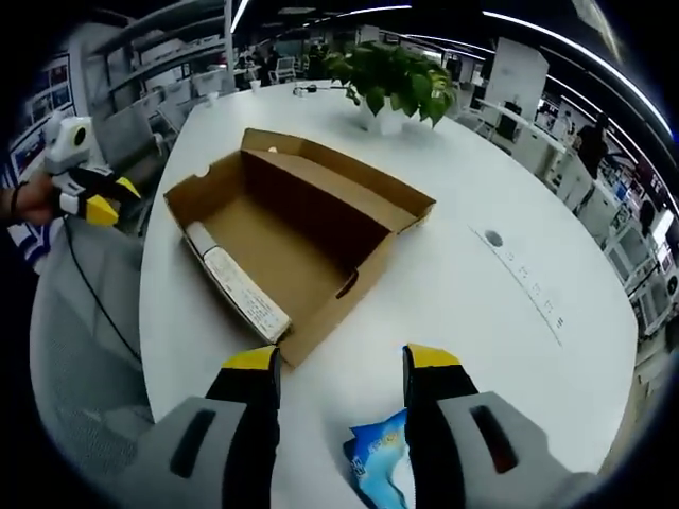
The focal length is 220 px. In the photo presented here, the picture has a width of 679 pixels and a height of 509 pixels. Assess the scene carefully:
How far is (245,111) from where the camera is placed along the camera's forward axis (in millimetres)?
761

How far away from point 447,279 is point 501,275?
112mm

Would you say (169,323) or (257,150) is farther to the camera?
(257,150)

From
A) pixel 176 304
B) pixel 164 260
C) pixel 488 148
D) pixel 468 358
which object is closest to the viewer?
pixel 468 358

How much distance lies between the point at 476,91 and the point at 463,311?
211.47 inches

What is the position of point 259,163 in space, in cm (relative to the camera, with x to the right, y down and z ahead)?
(-12.4, -13.4, 30.9)

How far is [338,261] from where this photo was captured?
11.62 inches

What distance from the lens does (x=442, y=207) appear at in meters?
0.389

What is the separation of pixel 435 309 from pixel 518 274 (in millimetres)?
195

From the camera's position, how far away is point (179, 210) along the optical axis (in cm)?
28.0

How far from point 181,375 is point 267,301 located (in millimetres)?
159

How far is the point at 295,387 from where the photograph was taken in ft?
0.643

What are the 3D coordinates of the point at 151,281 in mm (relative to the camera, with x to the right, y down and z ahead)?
(-295, 48, 254)

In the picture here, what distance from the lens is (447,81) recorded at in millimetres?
415

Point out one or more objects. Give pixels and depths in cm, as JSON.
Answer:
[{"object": "pale paper strip", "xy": [239, 288], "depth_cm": 19.1}]

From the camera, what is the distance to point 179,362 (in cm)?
19.2

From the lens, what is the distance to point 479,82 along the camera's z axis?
307.0 centimetres

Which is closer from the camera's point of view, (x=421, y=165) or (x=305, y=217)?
(x=305, y=217)
